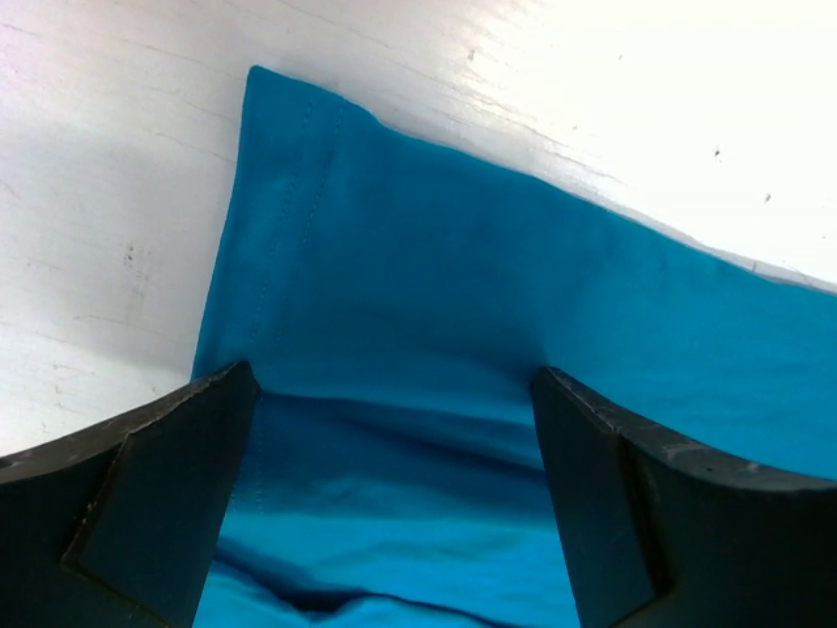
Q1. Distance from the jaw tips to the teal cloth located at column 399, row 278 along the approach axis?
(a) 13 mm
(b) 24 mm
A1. (a) 13 mm

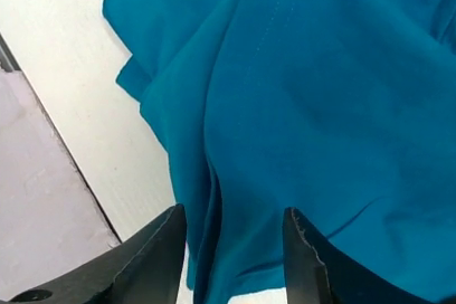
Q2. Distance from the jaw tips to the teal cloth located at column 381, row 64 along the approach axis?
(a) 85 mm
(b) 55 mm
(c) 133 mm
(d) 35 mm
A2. (b) 55 mm

